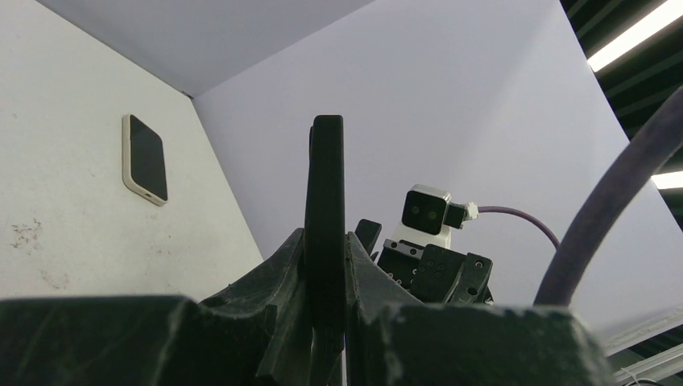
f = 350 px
- measured depth of pixel (440,88): 852mm.
- estimated depth of pixel (49,264): 311mm.
- distance camera to pixel (447,215): 348mm.
- viewer distance to pixel (582,290): 848mm.
- camera range to pixel (52,269): 312mm.
- camera range to pixel (45,30): 461mm.
- distance camera to pixel (577,104): 825mm.
